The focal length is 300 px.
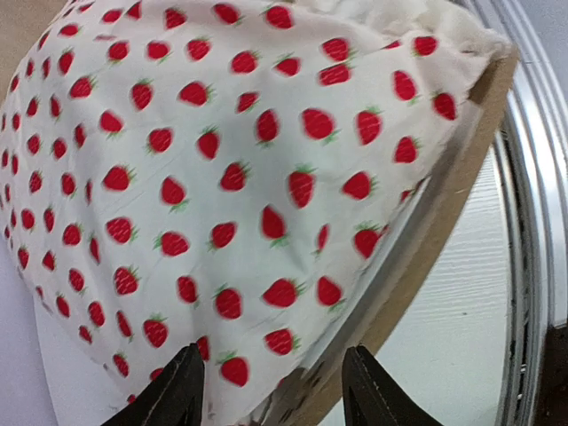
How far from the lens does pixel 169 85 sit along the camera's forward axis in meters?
0.18

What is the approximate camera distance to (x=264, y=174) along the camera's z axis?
166 mm

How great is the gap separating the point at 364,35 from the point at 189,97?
116 millimetres

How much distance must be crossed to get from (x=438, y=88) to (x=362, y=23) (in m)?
0.07

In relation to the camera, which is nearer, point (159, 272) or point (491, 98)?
point (491, 98)

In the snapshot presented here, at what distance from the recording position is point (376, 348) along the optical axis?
0.454ft

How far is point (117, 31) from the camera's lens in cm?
18.8

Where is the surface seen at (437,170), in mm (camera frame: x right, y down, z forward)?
(94, -22, 158)

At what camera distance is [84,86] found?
0.19 m

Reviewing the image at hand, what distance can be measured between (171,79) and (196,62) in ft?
0.07

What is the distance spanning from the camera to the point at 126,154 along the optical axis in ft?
0.60

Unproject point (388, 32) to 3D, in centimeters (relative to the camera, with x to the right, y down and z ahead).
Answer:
(7.3, -11.4, 16.5)

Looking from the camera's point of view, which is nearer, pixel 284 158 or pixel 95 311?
pixel 284 158

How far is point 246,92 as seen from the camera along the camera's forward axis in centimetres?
17.1

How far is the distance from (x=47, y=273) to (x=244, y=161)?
201 millimetres

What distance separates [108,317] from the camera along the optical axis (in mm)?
185

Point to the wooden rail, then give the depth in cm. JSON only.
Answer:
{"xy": [448, 200], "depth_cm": 14.0}

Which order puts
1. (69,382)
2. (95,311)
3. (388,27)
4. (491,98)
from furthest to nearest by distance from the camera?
(69,382) → (95,311) → (388,27) → (491,98)

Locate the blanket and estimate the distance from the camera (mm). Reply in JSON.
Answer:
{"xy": [223, 160], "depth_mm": 177}
